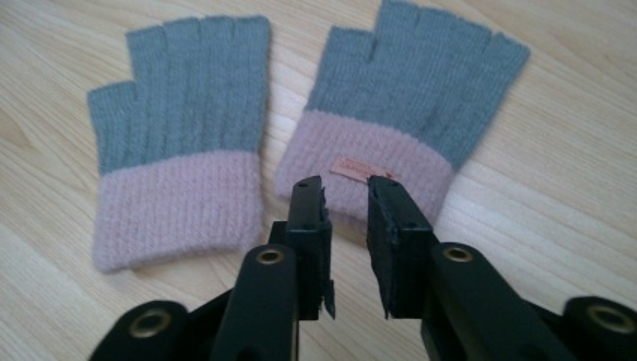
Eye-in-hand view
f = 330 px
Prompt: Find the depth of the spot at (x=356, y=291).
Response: Around 15.7 cm.

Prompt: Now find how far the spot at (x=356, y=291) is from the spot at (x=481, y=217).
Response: Around 7.5 cm.

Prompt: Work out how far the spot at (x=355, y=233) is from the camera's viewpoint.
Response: Around 16.7 cm.

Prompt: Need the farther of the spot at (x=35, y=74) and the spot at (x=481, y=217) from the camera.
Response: The spot at (x=35, y=74).

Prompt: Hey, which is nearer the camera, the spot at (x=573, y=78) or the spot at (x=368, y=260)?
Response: The spot at (x=368, y=260).

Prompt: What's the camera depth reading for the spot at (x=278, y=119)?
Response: Around 19.2 cm.

